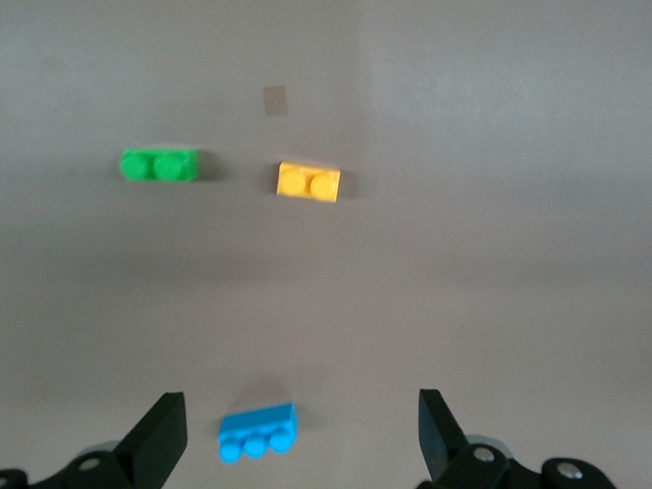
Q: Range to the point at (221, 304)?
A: 19.0 inches
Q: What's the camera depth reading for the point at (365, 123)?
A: 16.9 inches
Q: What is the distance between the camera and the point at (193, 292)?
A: 18.8 inches
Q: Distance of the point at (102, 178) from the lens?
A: 17.0 inches
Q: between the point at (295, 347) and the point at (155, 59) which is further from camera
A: The point at (295, 347)
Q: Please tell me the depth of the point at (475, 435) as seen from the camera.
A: 22.1 inches
